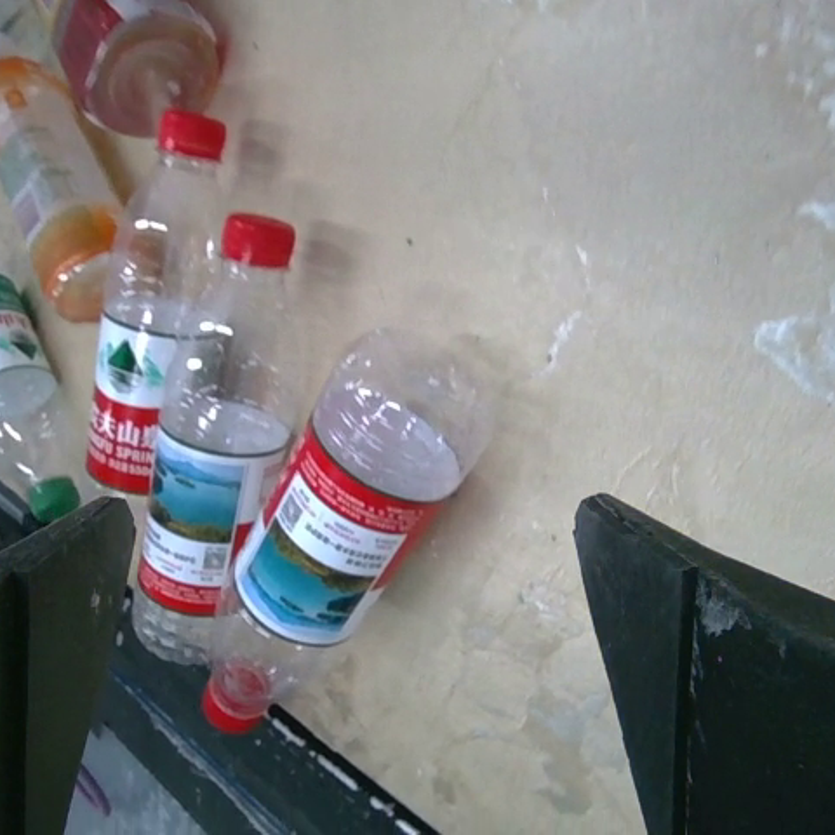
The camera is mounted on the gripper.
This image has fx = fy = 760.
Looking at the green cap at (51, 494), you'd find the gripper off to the right in this shot.
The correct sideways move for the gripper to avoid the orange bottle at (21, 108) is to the right.
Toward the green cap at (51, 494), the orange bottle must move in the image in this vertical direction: down.
